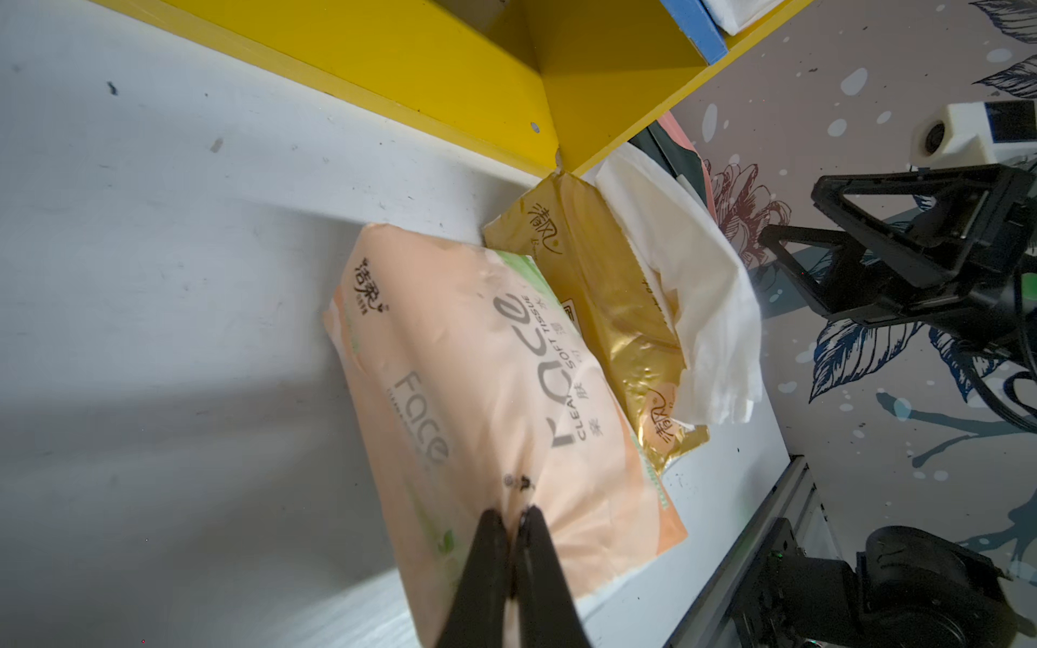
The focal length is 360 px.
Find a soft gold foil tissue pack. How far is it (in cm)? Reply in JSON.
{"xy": [559, 225], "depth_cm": 19.5}
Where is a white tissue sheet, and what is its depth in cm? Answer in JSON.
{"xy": [678, 241], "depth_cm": 17.6}
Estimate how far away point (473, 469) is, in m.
0.091
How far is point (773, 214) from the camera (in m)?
0.629
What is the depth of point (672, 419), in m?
0.176
